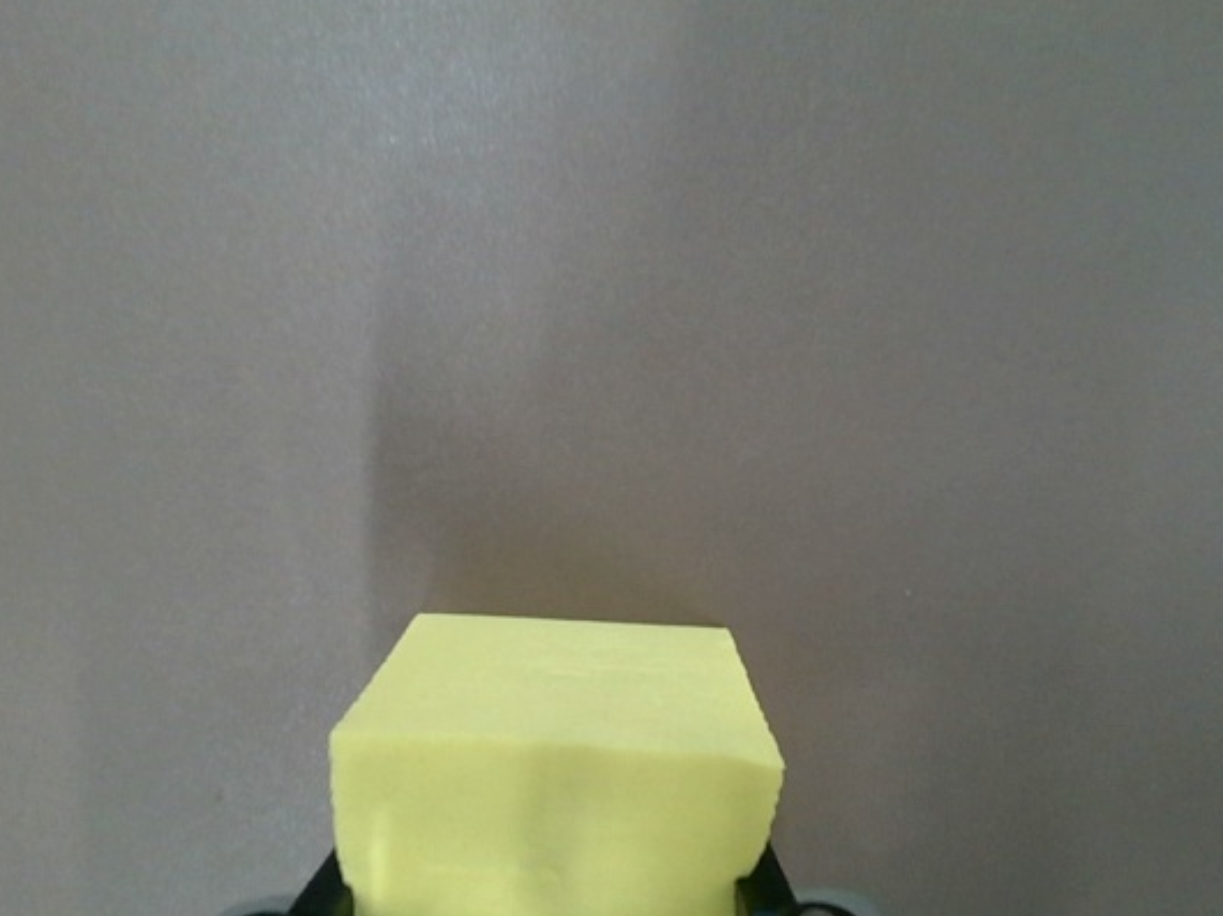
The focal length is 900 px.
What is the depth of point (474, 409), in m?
0.175
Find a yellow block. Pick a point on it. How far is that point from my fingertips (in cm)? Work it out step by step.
Where the fingertips would meet: pixel (558, 838), depth ≈ 16.4 cm
Yellow block: pixel (557, 787), depth ≈ 11.5 cm
Forward = object depth − fingertip depth = 11.5 − 16.4 = -4.9 cm
Right of the fingertips ≈ 0.3 cm
Down from the fingertips ≈ -2.4 cm
Distance = √(forward² + right² + down²) = √((-4.9)² + 0.3² + (-2.4)²) = 5.5 cm
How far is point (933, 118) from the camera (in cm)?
16.7
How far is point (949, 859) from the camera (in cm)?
19.1
